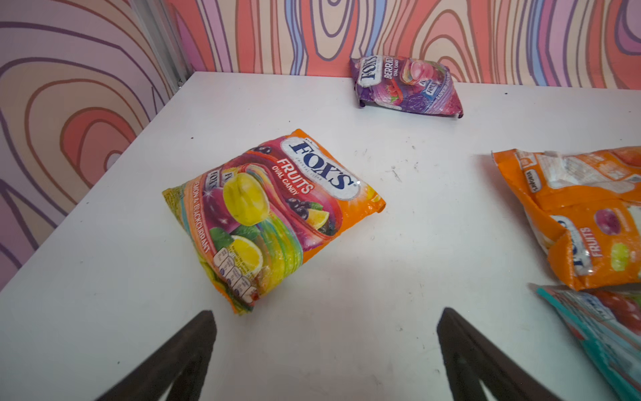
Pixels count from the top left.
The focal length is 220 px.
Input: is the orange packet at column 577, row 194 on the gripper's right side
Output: Yep.
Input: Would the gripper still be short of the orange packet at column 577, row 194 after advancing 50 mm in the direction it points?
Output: Yep.
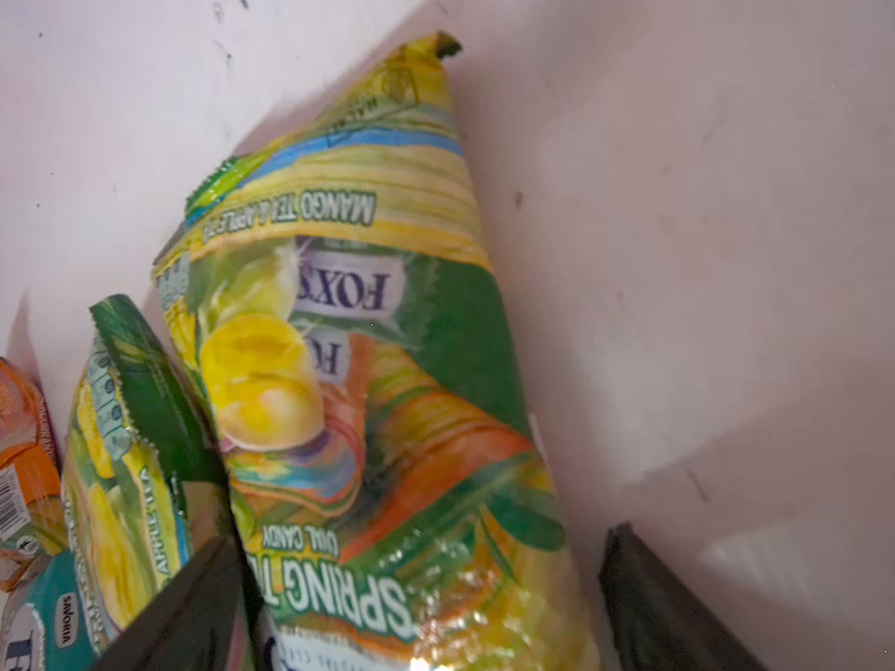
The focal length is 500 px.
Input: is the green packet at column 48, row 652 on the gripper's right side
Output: Nope.
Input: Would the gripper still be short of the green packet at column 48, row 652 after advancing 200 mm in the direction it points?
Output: Nope.
